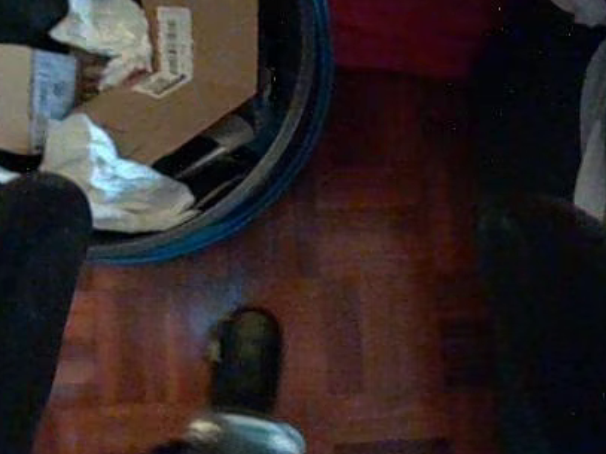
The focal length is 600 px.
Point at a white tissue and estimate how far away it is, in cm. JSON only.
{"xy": [104, 23], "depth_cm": 55.0}
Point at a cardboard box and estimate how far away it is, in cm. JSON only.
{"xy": [29, 85], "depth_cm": 46.2}
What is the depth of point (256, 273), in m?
0.65
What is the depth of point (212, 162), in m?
0.48
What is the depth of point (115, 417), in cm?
63.5
